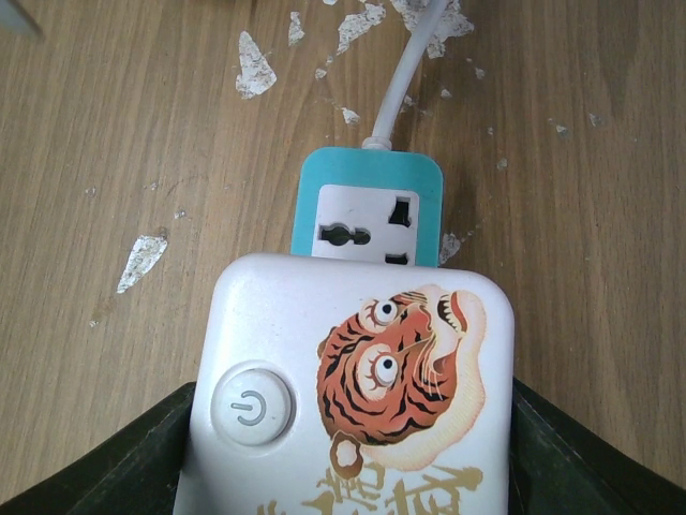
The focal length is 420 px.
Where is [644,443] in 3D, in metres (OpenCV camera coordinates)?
(0.107, 0.066, 0.148)

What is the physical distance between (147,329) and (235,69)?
0.120m

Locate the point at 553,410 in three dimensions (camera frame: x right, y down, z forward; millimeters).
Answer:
(36, 26, 72)

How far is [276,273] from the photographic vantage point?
7.9 centimetres

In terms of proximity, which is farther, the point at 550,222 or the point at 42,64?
the point at 42,64

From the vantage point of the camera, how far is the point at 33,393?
0.165 m

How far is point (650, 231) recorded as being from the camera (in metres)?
0.162

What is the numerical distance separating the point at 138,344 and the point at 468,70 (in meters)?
0.179

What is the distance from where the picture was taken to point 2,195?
18.3 centimetres

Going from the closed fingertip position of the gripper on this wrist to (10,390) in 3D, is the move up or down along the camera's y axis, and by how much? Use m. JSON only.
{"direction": "down", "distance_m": 0.019}

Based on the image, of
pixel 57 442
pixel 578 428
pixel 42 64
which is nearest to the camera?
pixel 578 428

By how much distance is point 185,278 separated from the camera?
0.170m

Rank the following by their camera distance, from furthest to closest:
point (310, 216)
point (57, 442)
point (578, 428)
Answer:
point (57, 442)
point (310, 216)
point (578, 428)

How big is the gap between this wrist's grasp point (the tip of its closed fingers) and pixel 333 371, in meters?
0.026

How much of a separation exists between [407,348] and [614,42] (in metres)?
0.185

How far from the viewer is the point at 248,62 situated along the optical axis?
18.8 centimetres

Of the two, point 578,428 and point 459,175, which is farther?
point 459,175

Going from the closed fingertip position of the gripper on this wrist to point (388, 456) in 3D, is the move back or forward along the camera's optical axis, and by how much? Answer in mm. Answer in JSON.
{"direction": "back", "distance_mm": 27}

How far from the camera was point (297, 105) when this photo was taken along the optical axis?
0.183 m

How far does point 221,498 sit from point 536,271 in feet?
0.449

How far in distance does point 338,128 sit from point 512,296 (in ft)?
0.325

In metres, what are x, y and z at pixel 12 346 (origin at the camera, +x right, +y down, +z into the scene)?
(-0.136, 0.035, 0.169)

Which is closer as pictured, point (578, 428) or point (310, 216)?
point (578, 428)

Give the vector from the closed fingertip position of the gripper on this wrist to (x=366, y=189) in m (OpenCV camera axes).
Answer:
(0.007, -0.056, 0.045)

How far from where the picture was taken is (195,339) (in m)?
0.165

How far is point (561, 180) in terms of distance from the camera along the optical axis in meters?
0.169

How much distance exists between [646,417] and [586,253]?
0.062m
